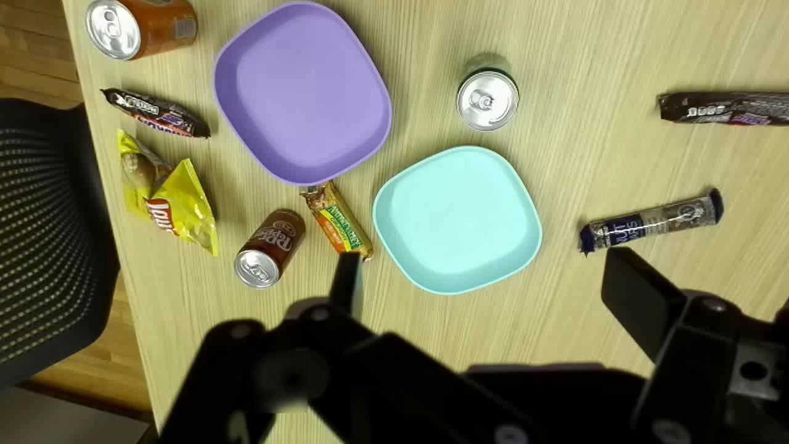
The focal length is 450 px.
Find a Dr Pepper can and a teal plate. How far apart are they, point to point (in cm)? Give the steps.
Dr Pepper can: at (269, 250), depth ≈ 52.4 cm
Teal plate: at (458, 220), depth ≈ 57.3 cm
Difference in the image plane ≈ 22.9 cm
Depth difference = 57.3 − 52.4 = 4.9 cm
Straight-line distance = √(difference in the image plane² + depth difference²) = √(22.9² + 4.9²) = 23.4 cm
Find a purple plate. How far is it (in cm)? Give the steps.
Location: (302, 92)
Edges: (239, 137), (367, 52)
Size in the image = √((367 − 239)² + (137 − 52)²) = 154 px
Actual size ≈ 18.0 cm
Depth = focal length × actual size / size in the image = 450 × 18.0 / 154 = 52.6 cm
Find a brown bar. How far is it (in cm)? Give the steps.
Location: (727, 109)
Edges: (722, 124), (723, 90)
Size in the image = √((723 − 722)² + (124 − 90)²) = 34 px
Actual size ≈ 3.3 cm
Depth = focal length × actual size / size in the image = 450 × 3.3 / 34 = 43.7 cm
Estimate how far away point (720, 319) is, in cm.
10.5
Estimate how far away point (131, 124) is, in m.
0.571
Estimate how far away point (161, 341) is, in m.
0.745
